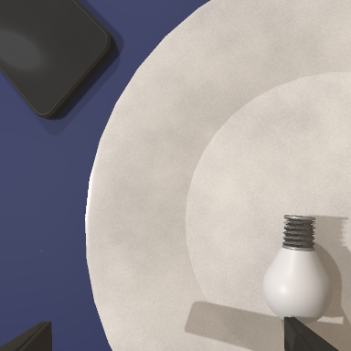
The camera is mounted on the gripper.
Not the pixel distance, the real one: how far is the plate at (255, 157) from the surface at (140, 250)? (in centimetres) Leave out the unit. 7.7
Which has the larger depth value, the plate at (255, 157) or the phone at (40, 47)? phone
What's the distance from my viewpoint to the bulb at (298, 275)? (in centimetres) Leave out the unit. 12.6
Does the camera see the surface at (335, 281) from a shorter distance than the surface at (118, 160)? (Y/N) Y.
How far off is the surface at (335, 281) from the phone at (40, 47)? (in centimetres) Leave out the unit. 21.6
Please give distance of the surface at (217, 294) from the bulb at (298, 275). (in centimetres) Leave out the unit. 5.0
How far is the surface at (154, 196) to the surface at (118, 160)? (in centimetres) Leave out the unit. 2.8
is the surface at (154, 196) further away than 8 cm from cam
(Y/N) Y.
